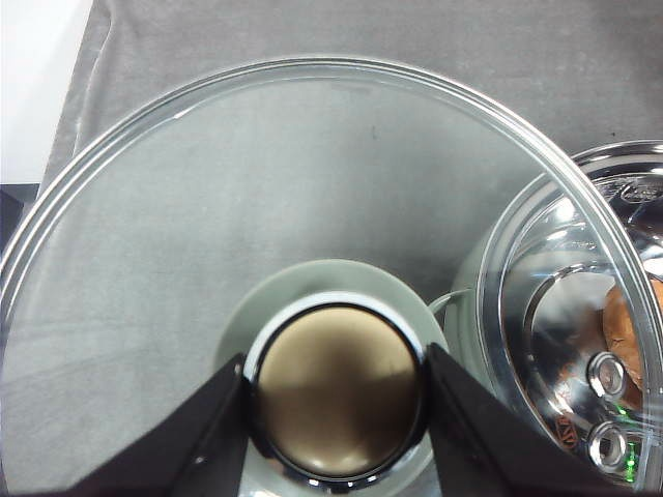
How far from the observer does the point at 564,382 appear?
0.36 m

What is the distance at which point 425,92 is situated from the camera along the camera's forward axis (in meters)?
0.17

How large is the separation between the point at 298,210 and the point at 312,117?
0.11m

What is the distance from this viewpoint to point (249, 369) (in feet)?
0.37

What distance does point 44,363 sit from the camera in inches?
17.31

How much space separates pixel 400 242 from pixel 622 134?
0.816ft

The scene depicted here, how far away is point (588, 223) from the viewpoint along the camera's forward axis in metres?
0.18

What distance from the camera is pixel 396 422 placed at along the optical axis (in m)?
0.11

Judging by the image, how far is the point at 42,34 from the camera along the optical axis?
0.62 meters

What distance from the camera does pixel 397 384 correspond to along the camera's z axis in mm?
109

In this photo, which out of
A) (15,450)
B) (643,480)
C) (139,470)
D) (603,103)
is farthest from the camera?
(603,103)

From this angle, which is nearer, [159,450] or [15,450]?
[159,450]

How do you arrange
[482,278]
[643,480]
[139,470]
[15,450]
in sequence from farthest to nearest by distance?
[15,450], [482,278], [643,480], [139,470]

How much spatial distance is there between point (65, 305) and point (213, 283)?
0.478 feet

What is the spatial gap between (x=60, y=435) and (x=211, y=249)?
209mm

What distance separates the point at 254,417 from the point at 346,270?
1.67 inches

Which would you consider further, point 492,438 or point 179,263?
point 179,263

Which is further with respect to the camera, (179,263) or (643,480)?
(179,263)

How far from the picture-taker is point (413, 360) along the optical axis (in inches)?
4.39

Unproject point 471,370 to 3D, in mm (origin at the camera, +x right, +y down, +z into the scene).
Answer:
(78, 75, 289)

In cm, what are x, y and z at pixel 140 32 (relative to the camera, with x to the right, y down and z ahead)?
(-25.3, -26.7, 58.5)

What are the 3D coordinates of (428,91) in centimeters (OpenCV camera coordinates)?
(3.1, -5.8, 17.4)
